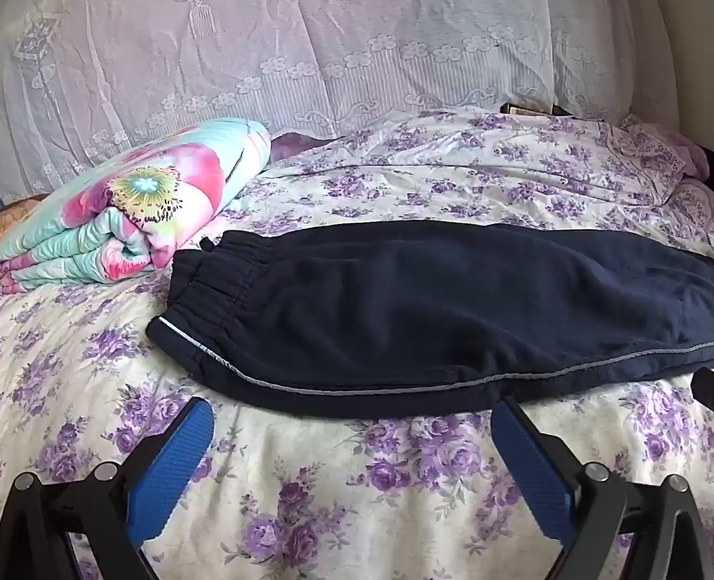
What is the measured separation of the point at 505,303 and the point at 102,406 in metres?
0.278

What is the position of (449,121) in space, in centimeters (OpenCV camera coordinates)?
(16.2, -29.6, 52.2)

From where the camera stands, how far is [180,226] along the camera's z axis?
0.328 m

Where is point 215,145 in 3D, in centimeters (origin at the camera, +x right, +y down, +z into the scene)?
(-21.1, -22.1, 44.3)

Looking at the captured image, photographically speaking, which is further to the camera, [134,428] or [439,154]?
[439,154]

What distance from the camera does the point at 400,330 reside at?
0.662ft

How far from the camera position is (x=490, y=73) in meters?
0.501

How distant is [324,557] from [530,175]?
21.48 inches

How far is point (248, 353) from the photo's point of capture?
194mm

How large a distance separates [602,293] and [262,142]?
1.949 feet

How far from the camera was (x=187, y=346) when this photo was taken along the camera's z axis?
0.192 metres

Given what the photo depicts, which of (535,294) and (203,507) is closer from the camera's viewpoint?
(203,507)

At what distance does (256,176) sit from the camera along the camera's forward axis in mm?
577

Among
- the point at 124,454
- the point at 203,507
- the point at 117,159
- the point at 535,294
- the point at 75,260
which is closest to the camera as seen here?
the point at 203,507

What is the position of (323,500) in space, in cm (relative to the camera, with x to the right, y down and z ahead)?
(-1.5, 9.5, 13.1)

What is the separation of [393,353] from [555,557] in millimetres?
141

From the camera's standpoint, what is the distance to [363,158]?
54.5 cm

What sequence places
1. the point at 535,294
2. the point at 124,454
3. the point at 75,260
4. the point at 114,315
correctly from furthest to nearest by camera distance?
the point at 75,260 > the point at 114,315 > the point at 535,294 > the point at 124,454

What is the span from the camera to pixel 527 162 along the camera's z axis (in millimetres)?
470

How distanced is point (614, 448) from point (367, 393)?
141mm

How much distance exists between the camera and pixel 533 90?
19.97 inches

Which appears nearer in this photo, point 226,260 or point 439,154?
point 226,260

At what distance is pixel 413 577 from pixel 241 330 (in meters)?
0.174
